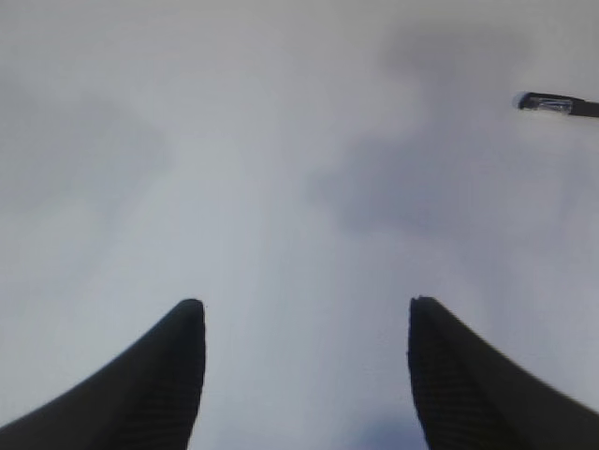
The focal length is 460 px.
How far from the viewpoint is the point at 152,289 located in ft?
0.973

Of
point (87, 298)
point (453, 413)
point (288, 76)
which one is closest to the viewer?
point (453, 413)

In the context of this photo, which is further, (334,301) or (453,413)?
(334,301)

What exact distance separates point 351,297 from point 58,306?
0.187 meters

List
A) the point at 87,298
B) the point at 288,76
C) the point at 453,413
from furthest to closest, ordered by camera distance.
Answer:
1. the point at 288,76
2. the point at 87,298
3. the point at 453,413

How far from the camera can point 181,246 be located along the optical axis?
0.986 ft

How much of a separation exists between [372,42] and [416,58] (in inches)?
1.32

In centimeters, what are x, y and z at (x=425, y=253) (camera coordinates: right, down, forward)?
(8.7, 3.1, 32.0)

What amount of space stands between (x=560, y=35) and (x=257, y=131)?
0.235 meters

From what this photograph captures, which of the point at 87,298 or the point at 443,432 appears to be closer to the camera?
the point at 443,432

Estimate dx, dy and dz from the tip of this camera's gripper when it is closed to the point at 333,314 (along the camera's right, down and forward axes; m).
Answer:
(0.021, 0.039, 0.189)

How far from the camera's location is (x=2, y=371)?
11.14 inches

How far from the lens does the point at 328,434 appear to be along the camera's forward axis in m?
0.304

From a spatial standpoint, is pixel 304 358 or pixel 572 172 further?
pixel 572 172

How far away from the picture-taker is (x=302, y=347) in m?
0.306

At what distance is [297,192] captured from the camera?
312mm

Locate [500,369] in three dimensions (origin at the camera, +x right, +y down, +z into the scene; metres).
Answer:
(0.036, 0.029, 0.083)

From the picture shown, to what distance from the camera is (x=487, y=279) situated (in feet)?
1.063

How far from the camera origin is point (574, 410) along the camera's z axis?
0.071m

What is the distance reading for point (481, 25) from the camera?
1.101 feet

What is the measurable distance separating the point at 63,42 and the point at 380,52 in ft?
0.692

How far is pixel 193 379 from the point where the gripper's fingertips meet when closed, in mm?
31

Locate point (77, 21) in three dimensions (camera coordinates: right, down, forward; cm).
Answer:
(-14.4, -12.2, 30.1)

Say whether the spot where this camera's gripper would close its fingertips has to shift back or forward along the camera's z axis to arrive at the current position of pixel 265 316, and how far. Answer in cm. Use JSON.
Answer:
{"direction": "forward", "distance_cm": 18.4}

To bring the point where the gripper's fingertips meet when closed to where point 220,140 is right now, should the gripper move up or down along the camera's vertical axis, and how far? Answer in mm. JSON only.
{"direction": "up", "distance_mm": 78}

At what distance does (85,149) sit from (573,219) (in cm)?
34.0

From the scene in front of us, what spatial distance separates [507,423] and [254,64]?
285 millimetres
